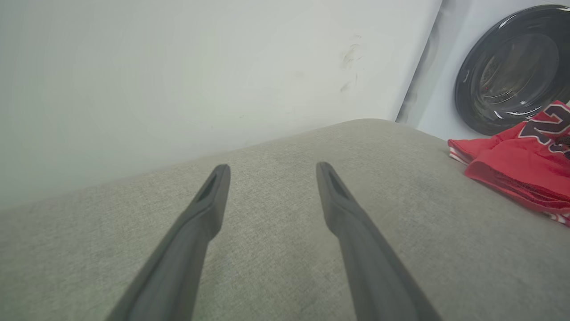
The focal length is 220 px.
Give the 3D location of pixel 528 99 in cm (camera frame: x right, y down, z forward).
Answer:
(91.6, -20.0, 77.2)

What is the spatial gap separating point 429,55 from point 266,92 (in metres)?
0.719

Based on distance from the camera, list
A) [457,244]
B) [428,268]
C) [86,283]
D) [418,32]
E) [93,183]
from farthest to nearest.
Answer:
[418,32], [93,183], [457,244], [428,268], [86,283]

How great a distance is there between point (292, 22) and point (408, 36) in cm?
52.1

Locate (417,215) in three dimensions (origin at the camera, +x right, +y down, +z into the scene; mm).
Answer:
(133, 62, 216)

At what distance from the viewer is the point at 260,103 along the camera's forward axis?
19.90 inches

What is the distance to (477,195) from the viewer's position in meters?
0.266

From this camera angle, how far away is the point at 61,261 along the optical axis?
0.140 meters

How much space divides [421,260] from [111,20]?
0.447 metres

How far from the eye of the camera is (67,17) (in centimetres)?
25.6

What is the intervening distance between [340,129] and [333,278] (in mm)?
312

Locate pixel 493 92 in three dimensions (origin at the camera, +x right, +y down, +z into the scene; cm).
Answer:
(79.8, -23.2, 80.3)

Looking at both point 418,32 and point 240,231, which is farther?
point 418,32

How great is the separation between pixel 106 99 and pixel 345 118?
2.089 feet

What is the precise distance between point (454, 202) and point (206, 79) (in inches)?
16.52

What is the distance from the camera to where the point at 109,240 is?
0.522ft

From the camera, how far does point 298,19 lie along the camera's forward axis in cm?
47.4

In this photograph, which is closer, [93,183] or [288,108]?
[93,183]

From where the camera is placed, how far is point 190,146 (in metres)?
0.437

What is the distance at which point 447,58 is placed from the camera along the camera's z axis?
768 millimetres

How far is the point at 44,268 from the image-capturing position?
0.134 metres

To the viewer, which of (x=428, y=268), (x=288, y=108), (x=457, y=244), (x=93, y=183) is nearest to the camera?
(x=428, y=268)

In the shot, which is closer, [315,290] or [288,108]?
[315,290]
